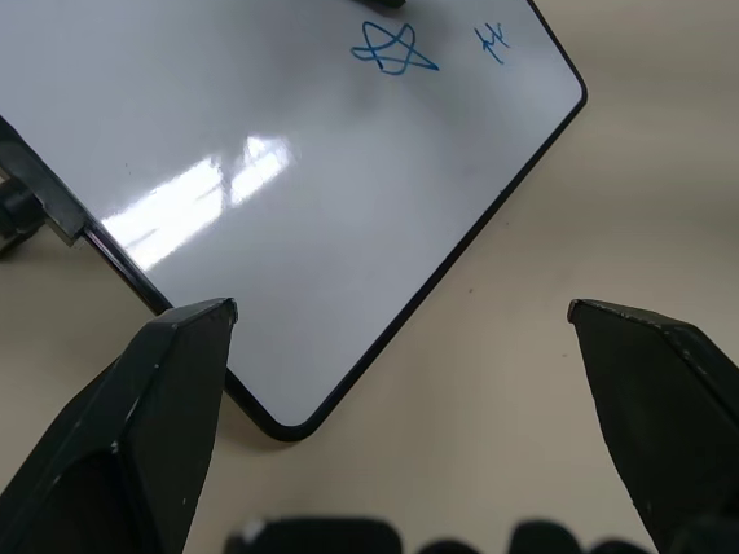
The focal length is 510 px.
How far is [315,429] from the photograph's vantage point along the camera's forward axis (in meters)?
0.18

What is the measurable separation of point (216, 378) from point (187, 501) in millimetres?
24

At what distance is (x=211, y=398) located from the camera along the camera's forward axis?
0.290ft

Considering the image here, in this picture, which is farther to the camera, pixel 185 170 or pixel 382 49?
pixel 382 49

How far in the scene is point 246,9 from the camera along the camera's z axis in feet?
0.65

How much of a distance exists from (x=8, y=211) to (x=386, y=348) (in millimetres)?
132

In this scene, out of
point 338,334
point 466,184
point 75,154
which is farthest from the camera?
point 466,184

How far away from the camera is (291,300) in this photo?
0.18 m

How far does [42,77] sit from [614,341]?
17.0 centimetres

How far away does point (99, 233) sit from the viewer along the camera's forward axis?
0.15 metres

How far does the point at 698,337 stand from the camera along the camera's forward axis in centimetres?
7.4

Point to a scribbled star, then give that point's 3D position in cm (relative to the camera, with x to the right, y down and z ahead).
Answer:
[397,52], at (1.3, -10.5, 23.7)

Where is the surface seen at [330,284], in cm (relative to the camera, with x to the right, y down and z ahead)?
(-1.5, 0.3, 19.3)

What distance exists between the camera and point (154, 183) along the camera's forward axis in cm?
16.3

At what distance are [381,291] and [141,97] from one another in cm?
11.0

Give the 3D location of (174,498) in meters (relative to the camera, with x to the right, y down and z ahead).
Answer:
(-0.027, 0.030, 0.069)

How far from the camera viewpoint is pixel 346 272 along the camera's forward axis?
0.20 meters

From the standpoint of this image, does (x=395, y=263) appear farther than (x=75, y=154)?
Yes

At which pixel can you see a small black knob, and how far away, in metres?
[3,219], 0.143 metres
